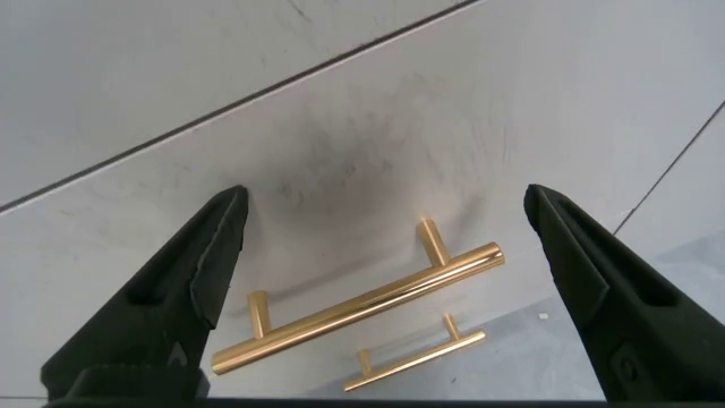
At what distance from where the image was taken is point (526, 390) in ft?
1.766

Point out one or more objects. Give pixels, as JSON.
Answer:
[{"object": "handle", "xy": [363, 304]}]

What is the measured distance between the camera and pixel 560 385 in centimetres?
53.0

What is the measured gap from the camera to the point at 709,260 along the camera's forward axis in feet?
1.808

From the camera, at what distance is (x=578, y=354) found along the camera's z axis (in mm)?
539

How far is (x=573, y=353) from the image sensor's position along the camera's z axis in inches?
21.30

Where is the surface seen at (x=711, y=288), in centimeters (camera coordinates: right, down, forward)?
(51.9, 12.6, 53.4)

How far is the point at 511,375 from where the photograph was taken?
55.2 cm

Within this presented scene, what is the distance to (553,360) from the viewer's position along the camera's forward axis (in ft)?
1.790

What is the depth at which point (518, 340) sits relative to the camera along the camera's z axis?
57.1cm

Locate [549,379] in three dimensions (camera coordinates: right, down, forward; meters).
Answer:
(0.281, 0.260, 0.536)
